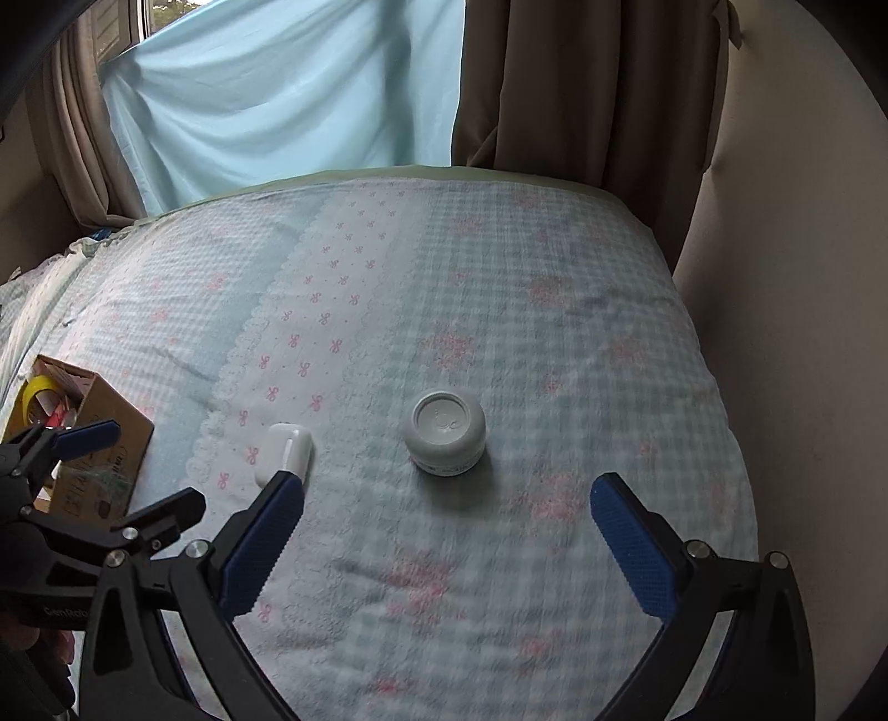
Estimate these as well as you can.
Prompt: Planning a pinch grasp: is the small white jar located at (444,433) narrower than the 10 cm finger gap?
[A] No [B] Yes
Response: B

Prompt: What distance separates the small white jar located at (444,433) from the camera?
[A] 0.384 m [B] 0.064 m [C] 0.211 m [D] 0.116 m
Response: C

